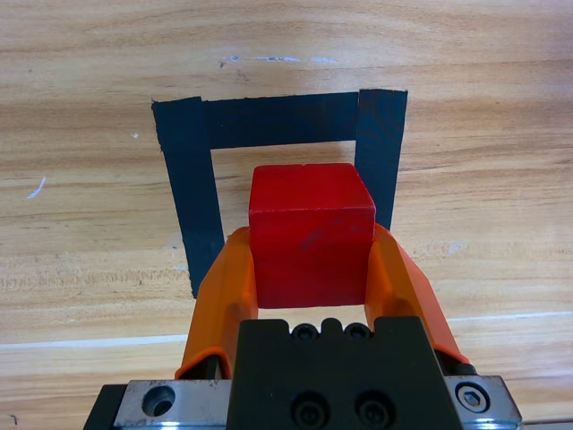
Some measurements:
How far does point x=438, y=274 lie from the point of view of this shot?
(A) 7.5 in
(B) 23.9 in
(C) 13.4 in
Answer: (A) 7.5 in
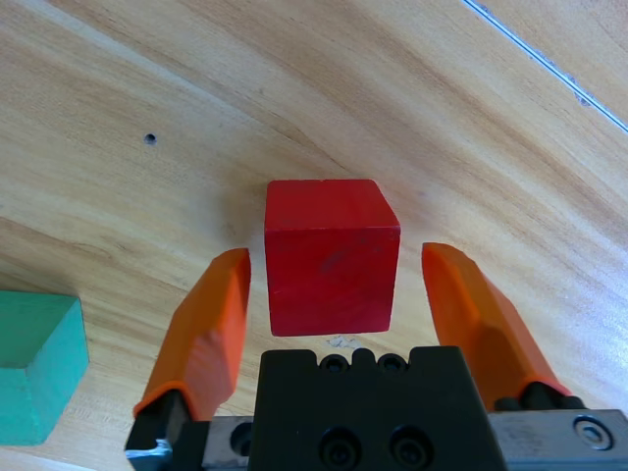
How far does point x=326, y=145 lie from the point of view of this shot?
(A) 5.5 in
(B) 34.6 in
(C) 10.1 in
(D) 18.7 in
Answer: (A) 5.5 in
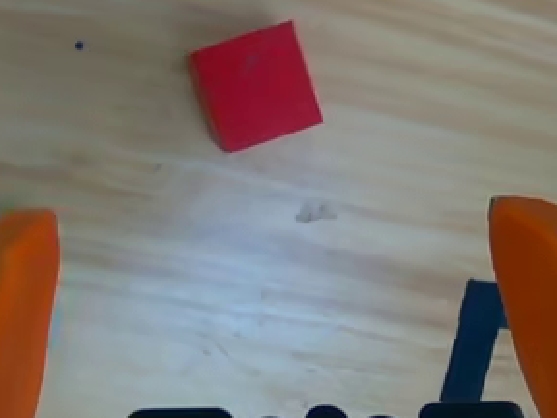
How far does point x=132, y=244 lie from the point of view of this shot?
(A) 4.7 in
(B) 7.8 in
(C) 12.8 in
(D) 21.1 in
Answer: (C) 12.8 in
